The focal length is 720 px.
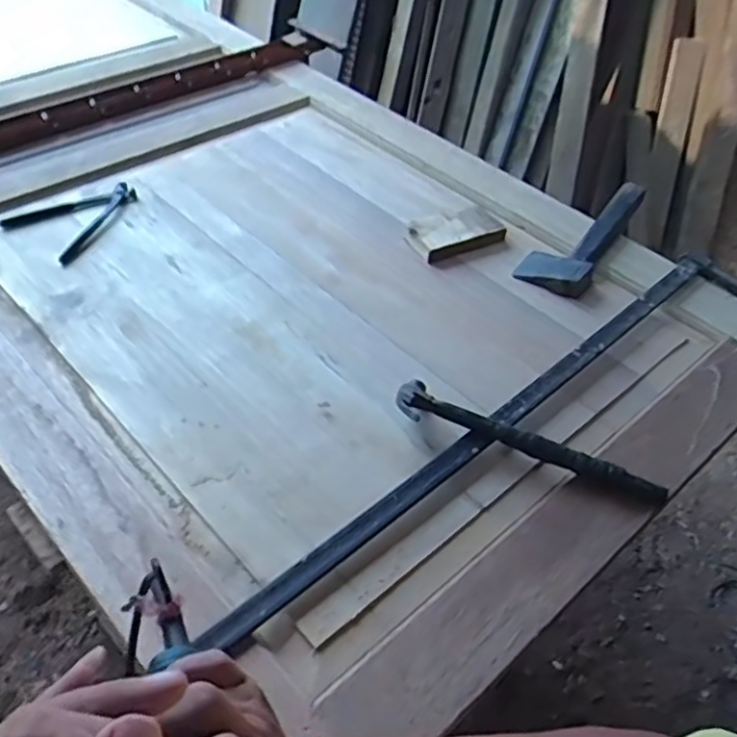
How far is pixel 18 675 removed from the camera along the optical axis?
148.7 centimetres

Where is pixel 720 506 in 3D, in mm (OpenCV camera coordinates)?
(906, 356, 1855)

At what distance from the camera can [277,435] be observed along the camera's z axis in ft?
2.905

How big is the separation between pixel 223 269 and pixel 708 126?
5.223ft

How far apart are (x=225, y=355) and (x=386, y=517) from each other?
333mm

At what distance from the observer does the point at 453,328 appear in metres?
1.029

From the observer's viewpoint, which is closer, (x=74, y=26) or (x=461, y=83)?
(x=74, y=26)

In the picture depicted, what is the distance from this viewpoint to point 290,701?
0.662 meters

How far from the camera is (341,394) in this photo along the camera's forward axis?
0.939 metres

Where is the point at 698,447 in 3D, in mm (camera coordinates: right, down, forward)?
(416, 100, 909)

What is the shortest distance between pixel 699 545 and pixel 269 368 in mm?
1328

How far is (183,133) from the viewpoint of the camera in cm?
137.1

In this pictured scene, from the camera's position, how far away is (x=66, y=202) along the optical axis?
1217 mm

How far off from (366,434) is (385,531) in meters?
0.148

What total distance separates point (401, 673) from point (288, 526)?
19.7cm

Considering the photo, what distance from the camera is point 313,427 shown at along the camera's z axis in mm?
904

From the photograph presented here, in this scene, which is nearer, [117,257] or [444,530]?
[444,530]

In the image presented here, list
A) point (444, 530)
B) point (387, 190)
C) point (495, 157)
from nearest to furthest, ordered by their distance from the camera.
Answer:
1. point (444, 530)
2. point (387, 190)
3. point (495, 157)

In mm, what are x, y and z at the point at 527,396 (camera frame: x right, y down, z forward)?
(204, 36, 922)

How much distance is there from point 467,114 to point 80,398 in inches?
70.67

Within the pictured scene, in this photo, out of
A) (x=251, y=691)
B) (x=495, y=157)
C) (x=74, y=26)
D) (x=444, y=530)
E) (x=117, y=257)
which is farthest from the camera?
(x=495, y=157)

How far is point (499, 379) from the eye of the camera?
3.111 ft
